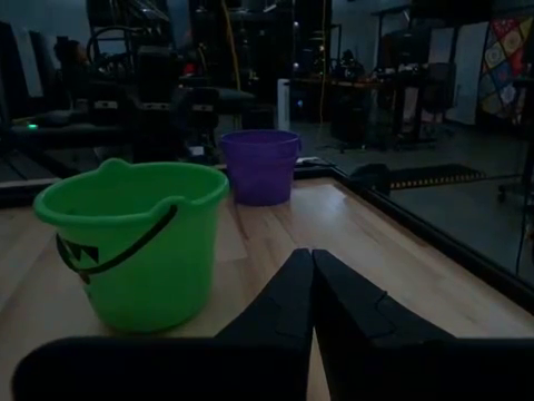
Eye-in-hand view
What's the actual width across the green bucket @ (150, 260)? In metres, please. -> Approx. 0.131 metres.
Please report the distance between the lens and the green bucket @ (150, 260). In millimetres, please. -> Approx. 298 millimetres.
